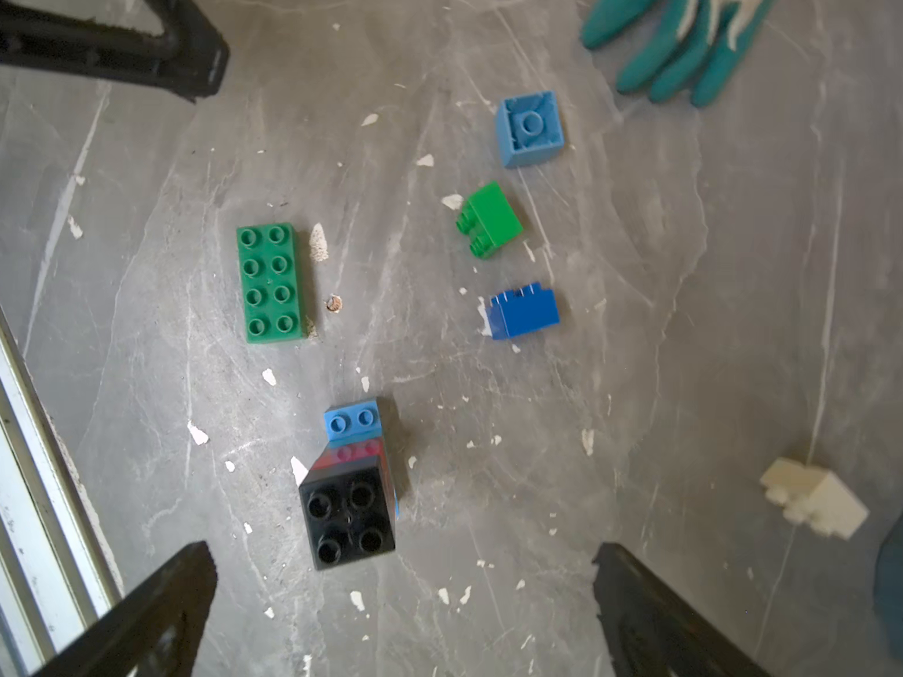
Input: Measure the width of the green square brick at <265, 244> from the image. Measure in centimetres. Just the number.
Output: 3.2
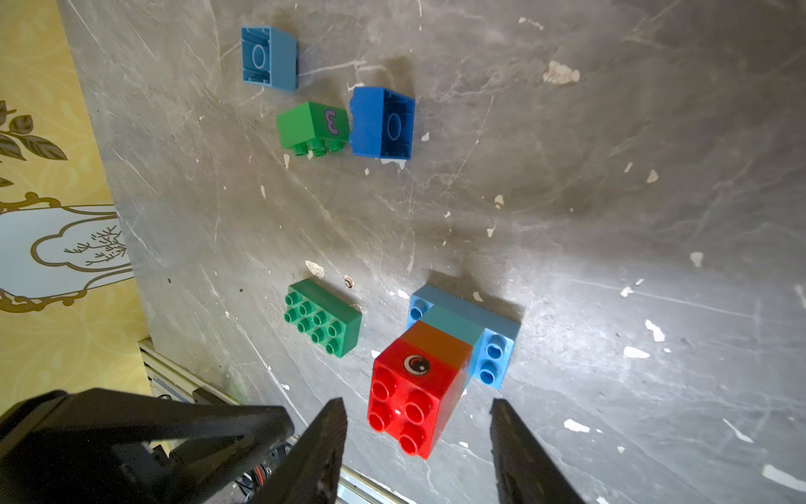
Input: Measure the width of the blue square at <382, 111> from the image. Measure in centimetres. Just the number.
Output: 3.5
